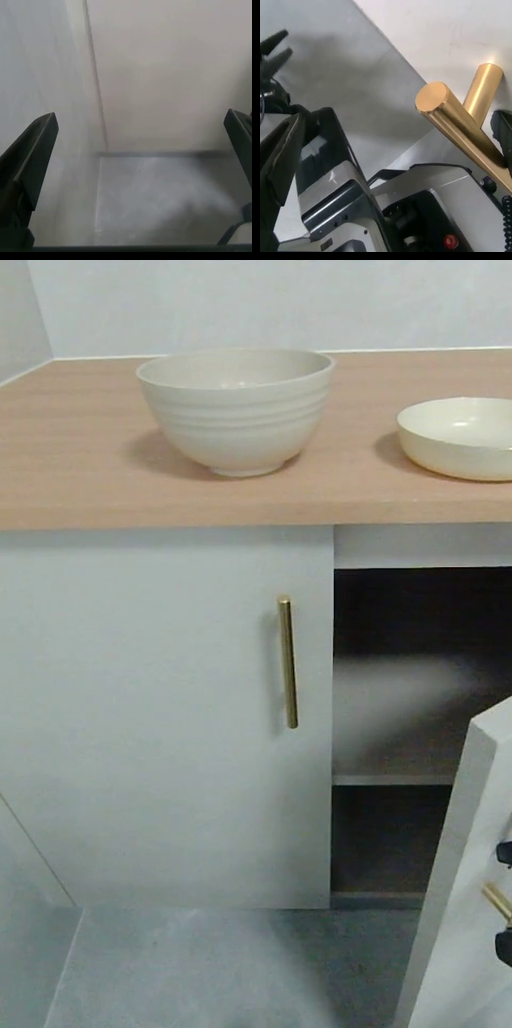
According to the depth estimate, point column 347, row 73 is 0.665 meters from the camera.
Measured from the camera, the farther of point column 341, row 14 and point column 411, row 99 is point column 411, row 99.
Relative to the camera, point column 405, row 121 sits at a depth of 0.869 meters.
